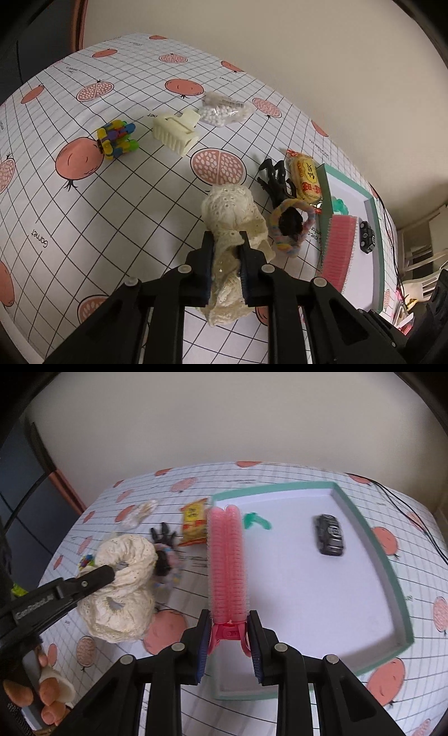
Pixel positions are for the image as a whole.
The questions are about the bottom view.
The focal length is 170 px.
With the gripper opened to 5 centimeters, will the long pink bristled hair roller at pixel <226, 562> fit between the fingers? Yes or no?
Yes

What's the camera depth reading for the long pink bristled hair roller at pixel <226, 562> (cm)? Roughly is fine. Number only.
11

